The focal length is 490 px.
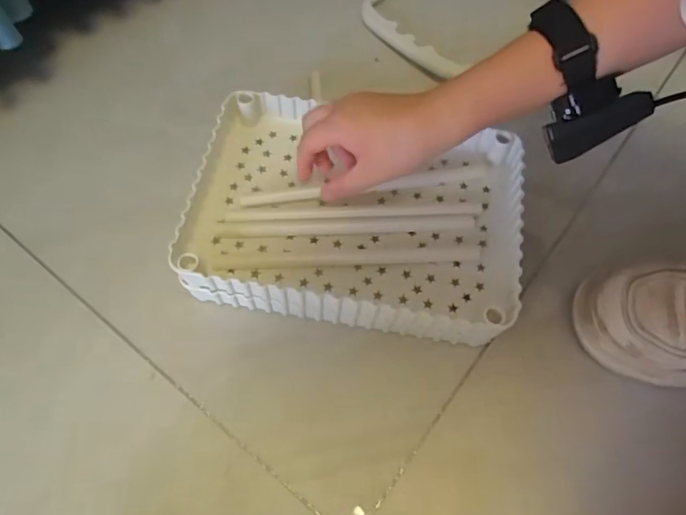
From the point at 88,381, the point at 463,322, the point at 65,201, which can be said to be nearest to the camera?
the point at 463,322

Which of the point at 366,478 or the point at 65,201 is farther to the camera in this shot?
the point at 65,201

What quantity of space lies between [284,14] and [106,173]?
1.027ft

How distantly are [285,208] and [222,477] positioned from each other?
0.758 ft

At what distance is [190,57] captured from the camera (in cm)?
59.4

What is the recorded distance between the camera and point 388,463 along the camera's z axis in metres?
0.397

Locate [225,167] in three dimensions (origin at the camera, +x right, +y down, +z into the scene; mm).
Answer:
(-113, -87, 472)

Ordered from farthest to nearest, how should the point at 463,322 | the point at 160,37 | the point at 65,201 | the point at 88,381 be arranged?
the point at 160,37, the point at 65,201, the point at 88,381, the point at 463,322

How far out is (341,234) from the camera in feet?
1.463

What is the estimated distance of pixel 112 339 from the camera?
435 millimetres

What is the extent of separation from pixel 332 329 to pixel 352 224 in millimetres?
95

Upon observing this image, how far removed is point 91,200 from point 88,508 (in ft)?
0.928

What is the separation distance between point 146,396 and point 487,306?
11.74 inches

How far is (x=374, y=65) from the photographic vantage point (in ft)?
1.900

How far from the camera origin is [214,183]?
46.3cm

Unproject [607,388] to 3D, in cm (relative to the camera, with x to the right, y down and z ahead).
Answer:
(22.8, 11.3, 42.3)

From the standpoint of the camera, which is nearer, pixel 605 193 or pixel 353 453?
pixel 353 453

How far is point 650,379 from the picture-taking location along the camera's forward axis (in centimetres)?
42.1

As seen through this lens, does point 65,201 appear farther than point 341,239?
Yes

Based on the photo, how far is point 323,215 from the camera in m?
0.443

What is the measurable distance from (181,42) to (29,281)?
0.335 m

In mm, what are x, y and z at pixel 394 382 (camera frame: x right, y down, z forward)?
(44, 107, 420)

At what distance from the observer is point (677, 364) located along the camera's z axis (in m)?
0.396
